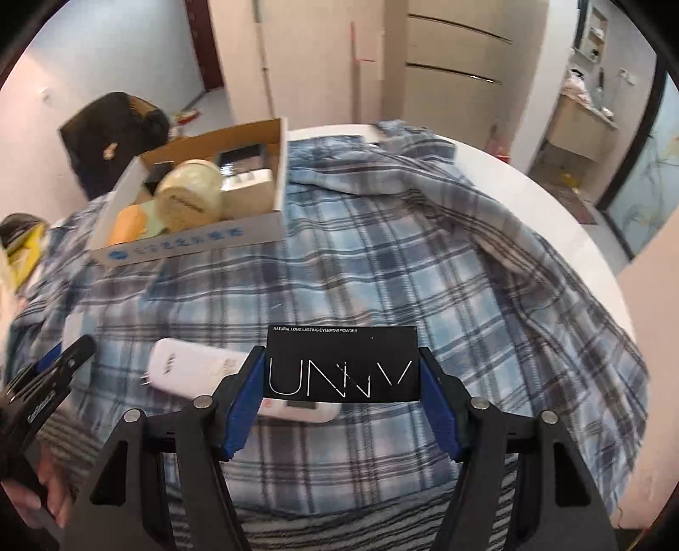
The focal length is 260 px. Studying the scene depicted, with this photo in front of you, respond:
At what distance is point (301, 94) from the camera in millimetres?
1246

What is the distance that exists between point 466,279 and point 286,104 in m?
1.594

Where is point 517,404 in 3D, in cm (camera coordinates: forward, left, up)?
(14.8, -13.7, -9.3)

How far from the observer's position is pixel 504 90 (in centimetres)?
81.7

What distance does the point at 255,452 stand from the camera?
0.142 metres

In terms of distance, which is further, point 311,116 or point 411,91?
point 311,116

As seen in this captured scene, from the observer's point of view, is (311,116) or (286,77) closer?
(286,77)

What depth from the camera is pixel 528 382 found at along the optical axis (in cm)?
15.5

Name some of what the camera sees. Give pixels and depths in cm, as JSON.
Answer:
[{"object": "black eyebrow-powder box", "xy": [342, 365], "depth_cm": 10.1}, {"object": "remote", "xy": [187, 365], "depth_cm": 15.4}]

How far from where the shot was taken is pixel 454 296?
0.656ft

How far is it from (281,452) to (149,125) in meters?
1.509

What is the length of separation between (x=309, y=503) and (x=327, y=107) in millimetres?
1729

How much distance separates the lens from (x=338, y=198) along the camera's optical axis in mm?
265

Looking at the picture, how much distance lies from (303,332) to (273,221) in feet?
0.431

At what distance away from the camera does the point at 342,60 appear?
1.072m

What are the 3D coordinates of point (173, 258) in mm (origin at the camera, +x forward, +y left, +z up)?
(225, 166, 25)

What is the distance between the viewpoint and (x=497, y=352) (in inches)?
6.75

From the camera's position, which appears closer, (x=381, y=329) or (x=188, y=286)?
(x=381, y=329)
